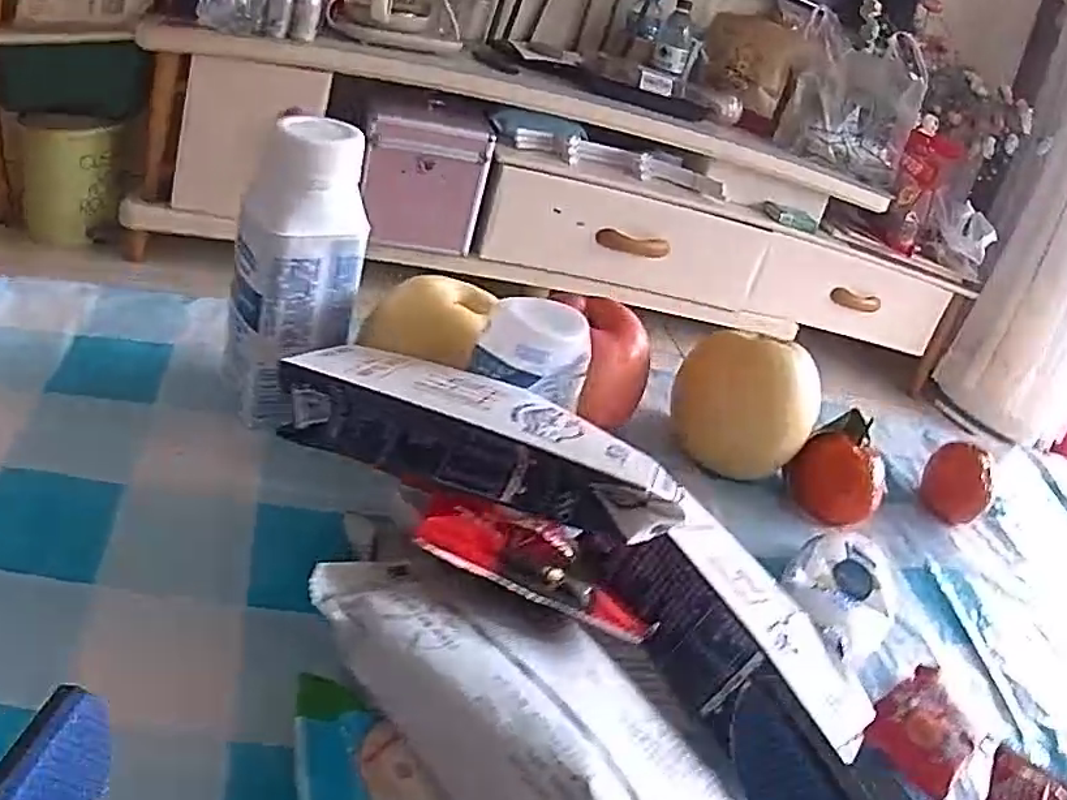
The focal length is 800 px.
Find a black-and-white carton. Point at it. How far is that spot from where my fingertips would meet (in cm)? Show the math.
Where the fingertips would meet: pixel (426, 680), depth ≈ 13.1 cm
Black-and-white carton: pixel (474, 429), depth ≈ 25.9 cm
Ahead = object depth − fingertip depth = 25.9 − 13.1 = 12.8 cm
Right of the fingertips ≈ 1.5 cm
Down from the fingertips ≈ -4.8 cm
Straight-line distance = √(ahead² + right² + down²) = √(12.8² + 1.5² + (-4.8)²) = 13.8 cm
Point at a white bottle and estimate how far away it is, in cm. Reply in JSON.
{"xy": [298, 249], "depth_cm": 30.8}
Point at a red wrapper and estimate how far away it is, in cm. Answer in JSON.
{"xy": [528, 559], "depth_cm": 23.6}
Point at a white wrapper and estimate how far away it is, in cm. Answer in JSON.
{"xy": [553, 757], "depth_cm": 19.3}
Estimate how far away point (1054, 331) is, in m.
1.388
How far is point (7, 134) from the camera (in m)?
1.303
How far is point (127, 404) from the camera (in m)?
0.354
